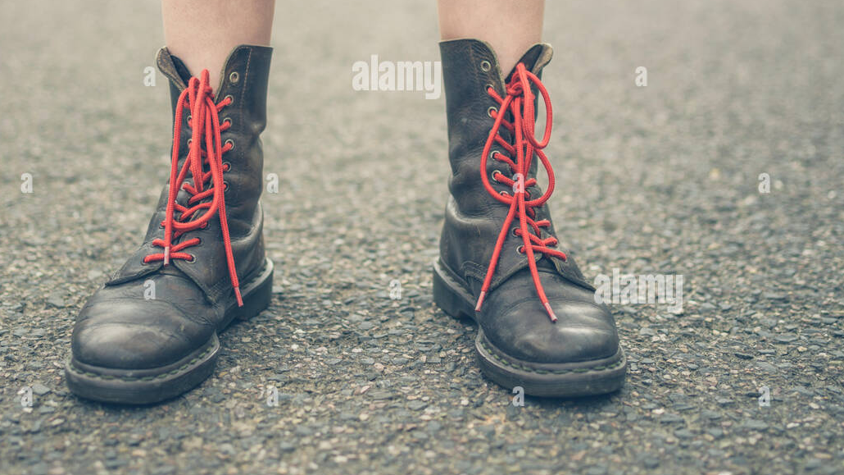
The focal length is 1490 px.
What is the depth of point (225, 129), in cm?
118.3
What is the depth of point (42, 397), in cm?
109.0
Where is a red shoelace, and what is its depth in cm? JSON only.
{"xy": [523, 176], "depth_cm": 116.8}
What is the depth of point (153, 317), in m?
1.11
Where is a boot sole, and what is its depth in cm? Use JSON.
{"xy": [169, 374], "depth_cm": 108.8}
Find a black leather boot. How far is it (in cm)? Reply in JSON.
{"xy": [187, 248], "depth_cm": 116.3}
